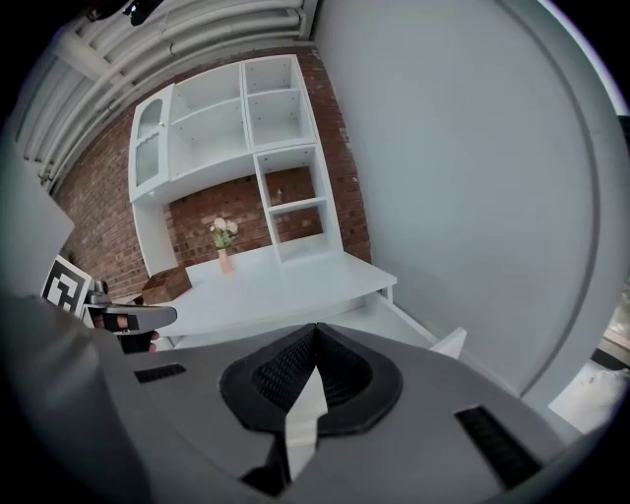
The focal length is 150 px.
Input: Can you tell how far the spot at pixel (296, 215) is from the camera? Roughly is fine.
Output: The camera is separated from the spot at pixel (296, 215) by 91 cm.
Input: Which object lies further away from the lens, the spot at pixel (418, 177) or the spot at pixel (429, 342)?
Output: Given the spot at pixel (418, 177) and the spot at pixel (429, 342), the farther one from the lens is the spot at pixel (418, 177).
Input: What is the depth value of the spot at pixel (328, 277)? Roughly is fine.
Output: Along the camera's viewing axis, the spot at pixel (328, 277) is 42 cm out.
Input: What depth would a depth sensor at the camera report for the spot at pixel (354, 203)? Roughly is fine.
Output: The camera sees the spot at pixel (354, 203) at a depth of 97 cm.
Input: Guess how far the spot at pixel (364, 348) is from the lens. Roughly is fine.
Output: The spot at pixel (364, 348) sits 7 cm from the camera.
